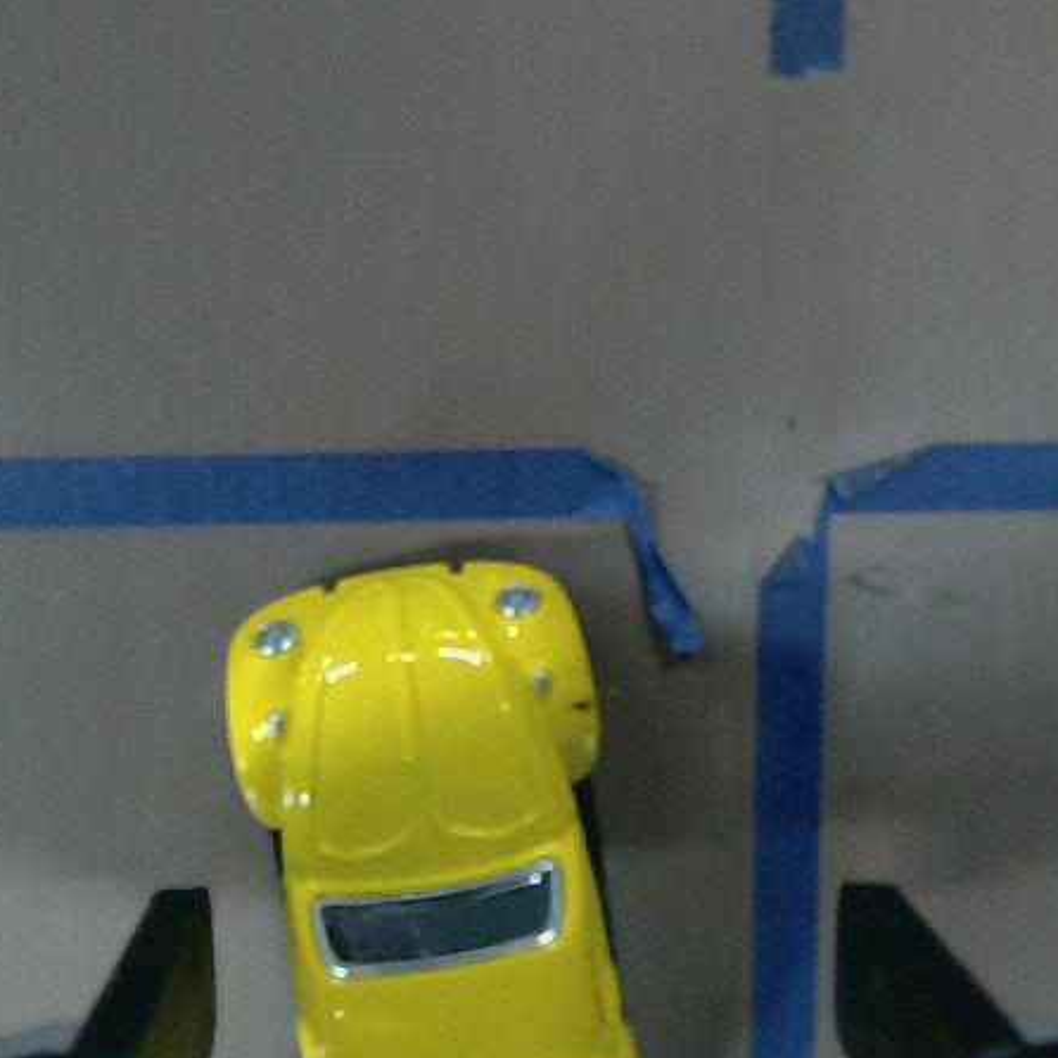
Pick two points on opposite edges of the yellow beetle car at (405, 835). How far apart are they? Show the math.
Real size ≈ 3.9 cm
Edge pixels: (278, 850), (585, 814)
Apparent size = sqrt((585 - 278)^2 + (850 - 814)^2) = 309 px
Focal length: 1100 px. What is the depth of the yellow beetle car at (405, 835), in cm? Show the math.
Distance from the camera = focal length * real size / apparent size = 1100 * 3.9 / 309 = 13.9 cm
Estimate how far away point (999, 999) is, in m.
0.172
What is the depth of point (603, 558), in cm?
16.1
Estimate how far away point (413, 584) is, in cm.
14.7
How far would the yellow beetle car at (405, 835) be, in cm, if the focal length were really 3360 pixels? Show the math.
Distance from the camera = focal length * real size / apparent size = 3360 * 3.9 / 309 = 42.4 cm
